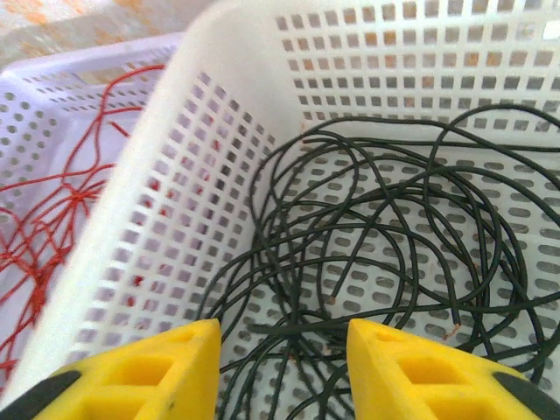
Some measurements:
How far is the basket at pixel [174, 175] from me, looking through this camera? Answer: approx. 19.6 cm
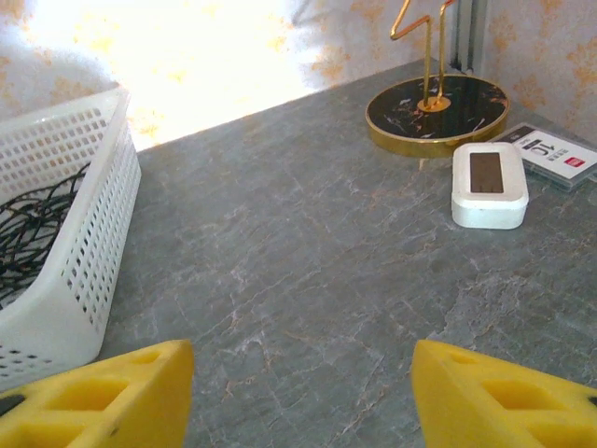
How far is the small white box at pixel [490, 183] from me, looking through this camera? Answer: approx. 29.7 cm
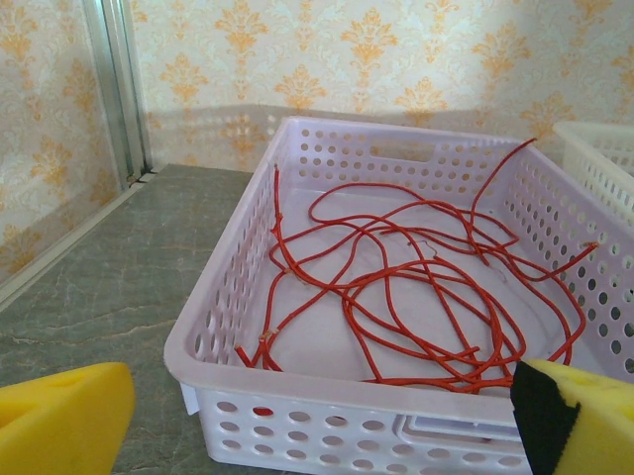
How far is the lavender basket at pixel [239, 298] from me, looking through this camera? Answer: approx. 22.4 cm
